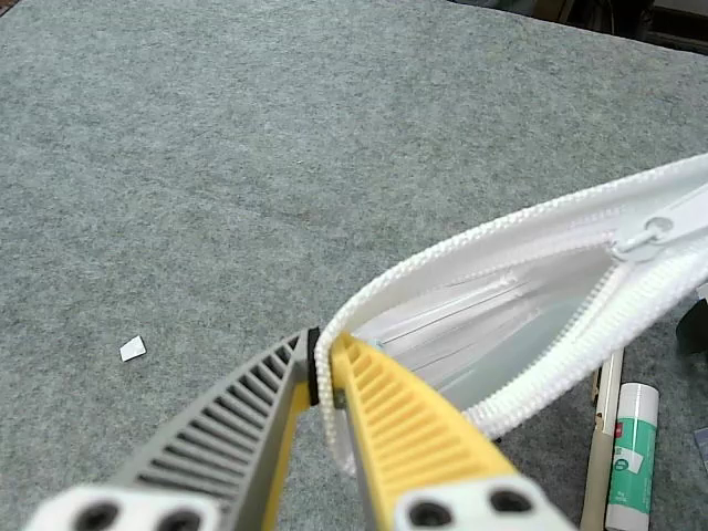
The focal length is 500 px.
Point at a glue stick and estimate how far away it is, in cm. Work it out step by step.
Pixel: (637, 409)
Endpoints: (613, 455), (652, 459)
Size in pixels = √((652 - 613)² + (459 - 455)²) = 39 px
Real size ≈ 2.1 cm
Distance = focal length · real size / size in pixels = 500 · 2.1 / 39 = 26.9 cm
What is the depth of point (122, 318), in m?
0.33
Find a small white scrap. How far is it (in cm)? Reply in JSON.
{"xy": [134, 349], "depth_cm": 31.8}
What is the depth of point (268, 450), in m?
0.09
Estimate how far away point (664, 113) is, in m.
0.42
